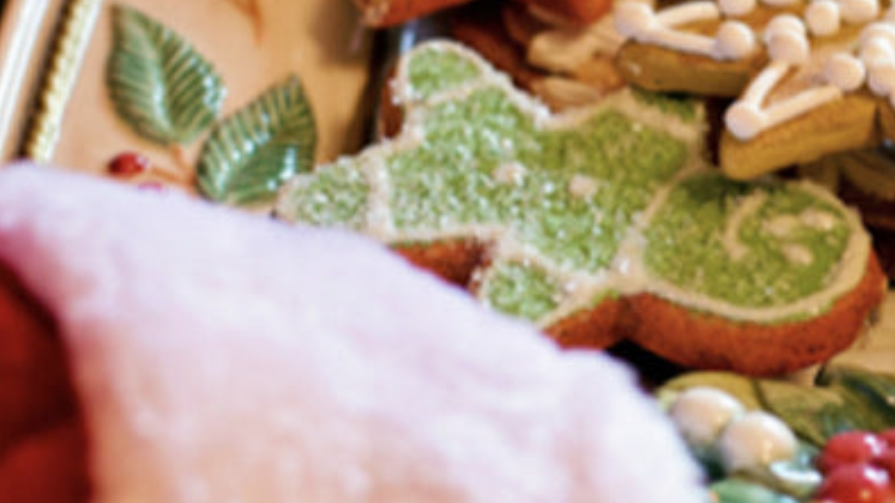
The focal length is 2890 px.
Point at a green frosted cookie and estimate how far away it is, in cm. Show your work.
Position in the image: (599, 223)
Edges: (291, 182), (875, 304)
Span in pixels = sqrt((875 - 291)^2 + (304 - 182)^2) = 597 px
Real span: about 8.8 cm
Depth = focal length * real span / span in pixels = 2890 * 8.8 / 597 = 42.6 cm
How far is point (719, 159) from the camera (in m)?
0.44
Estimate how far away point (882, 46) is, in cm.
43.5
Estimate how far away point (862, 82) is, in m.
0.43
